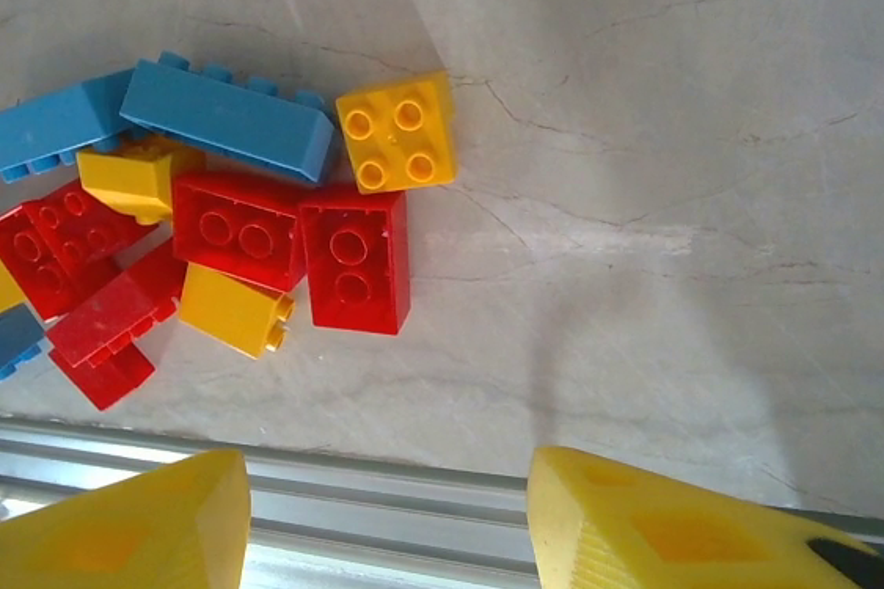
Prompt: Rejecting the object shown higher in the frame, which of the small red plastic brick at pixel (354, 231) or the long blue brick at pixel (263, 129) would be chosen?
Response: the small red plastic brick

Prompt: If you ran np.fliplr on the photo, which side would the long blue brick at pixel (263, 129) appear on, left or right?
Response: right

